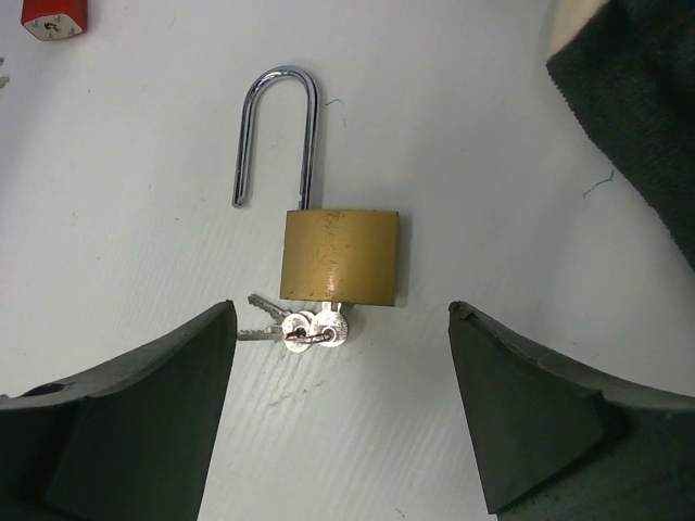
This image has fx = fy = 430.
### Checking: how far is pixel (144, 88) from my camera right now in metres? Roughly is fine. Digits only.
0.26

### Checking: how far is pixel (244, 191) from my camera right now in metres? Roughly is fine. Digits only.
0.23

### Checking: how far is pixel (547, 103) from my camera right now in metres? Roughly is fine. Digits only.
0.20

### Checking: how far is pixel (483, 289) from my camera right now in metres? Roughly is fine. Digits only.
0.20

### Checking: how far is pixel (333, 386) from my camera right now in metres? Roughly is fine. Digits only.
0.21

### Checking: how far is pixel (626, 194) from my camera right now in metres? Roughly is fine. Digits only.
0.19

### What distance is pixel (292, 385) from the camera at in metres? Roughly is fine. Digits only.
0.22

